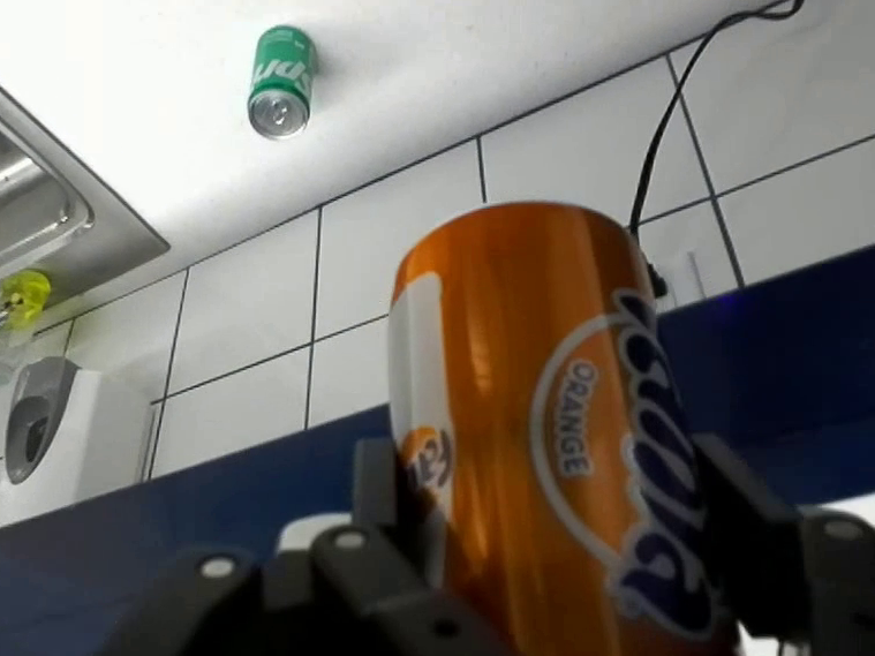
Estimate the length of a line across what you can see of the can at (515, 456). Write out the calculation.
Actual size: about 4.9 cm
Endpoints: (410, 481), (684, 418)
Size in the image = sqrt((684 - 410)^2 + (481 - 418)^2) = 281 px
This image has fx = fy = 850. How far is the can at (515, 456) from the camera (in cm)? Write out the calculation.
Distance from the camera = focal length * actual size / size in the image = 850 * 4.9 / 281 = 14.8 cm
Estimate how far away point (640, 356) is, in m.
0.149
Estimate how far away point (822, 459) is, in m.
0.219
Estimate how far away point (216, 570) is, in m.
0.116
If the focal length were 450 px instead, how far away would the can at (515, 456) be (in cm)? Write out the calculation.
Distance from the camera = focal length * actual size / size in the image = 450 * 4.9 / 281 = 7.8 cm
